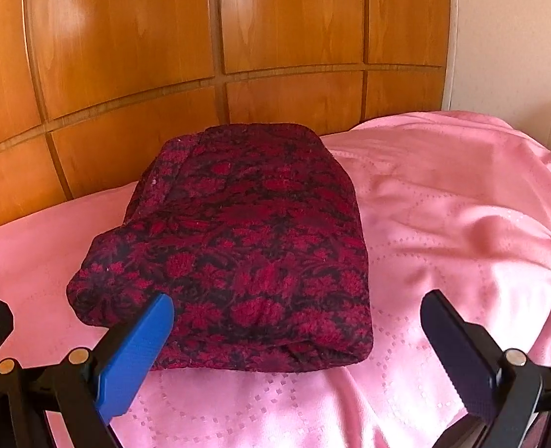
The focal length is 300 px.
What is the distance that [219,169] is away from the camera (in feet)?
0.839

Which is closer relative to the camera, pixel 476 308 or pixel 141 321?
pixel 141 321

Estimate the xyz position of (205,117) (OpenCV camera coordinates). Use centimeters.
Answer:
(-16.1, -23.7, 64.4)

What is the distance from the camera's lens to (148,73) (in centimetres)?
52.9

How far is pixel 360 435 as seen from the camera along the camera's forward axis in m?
0.171

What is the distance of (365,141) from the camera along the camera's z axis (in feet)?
1.900

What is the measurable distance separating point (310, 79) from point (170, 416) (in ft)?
2.513

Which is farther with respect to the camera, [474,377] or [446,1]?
[446,1]

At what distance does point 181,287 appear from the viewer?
17.1cm

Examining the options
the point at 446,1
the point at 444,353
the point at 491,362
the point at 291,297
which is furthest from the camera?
the point at 446,1

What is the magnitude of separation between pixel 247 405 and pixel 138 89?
59.2 centimetres

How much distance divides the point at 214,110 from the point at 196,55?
0.136 meters

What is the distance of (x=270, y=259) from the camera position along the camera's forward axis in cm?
19.1

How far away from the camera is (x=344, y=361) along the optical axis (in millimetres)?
192

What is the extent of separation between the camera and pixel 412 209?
1.273 ft

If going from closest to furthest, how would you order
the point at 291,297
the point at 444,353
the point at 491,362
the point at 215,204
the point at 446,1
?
the point at 491,362 < the point at 444,353 < the point at 291,297 < the point at 215,204 < the point at 446,1

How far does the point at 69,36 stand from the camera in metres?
0.399

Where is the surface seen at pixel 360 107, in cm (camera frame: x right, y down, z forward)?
(25.5, -35.3, 84.8)

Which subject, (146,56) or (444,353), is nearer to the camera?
(444,353)

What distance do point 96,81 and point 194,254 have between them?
52.5 centimetres

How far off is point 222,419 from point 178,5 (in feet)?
2.212

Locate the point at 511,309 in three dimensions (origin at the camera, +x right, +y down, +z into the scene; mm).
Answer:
(248, 96, 242)

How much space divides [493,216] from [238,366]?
0.373 metres
